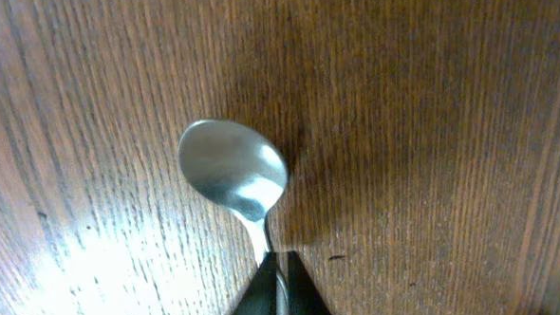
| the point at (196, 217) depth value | 10.0 cm |
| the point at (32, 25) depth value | 7.9 cm |
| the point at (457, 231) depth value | 9.9 cm |
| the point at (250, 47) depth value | 8.0 cm |
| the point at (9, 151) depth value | 9.2 cm |
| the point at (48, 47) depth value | 8.1 cm |
